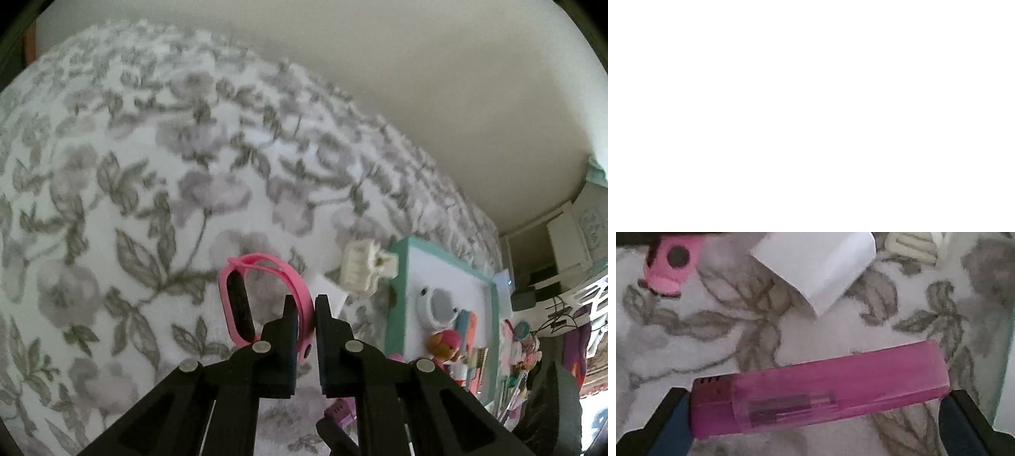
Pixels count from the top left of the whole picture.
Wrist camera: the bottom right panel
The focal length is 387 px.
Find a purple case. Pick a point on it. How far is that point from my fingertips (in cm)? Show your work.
Where the fingertips would meet: pixel (817, 395), depth ~ 12.9 cm
Purple case: pixel (820, 390), depth ~ 11.2 cm
Ahead = object depth - fingertip depth = 11.2 - 12.9 = -1.7 cm
Right of the fingertips ~ 0.1 cm
Down from the fingertips ~ -0.7 cm
Straight-line distance = sqrt(ahead**2 + right**2 + down**2) = sqrt((-1.7)**2 + 0.1**2 + (-0.7)**2) = 1.8 cm
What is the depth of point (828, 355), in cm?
17.1
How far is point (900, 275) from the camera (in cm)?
18.3
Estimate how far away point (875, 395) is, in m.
0.112
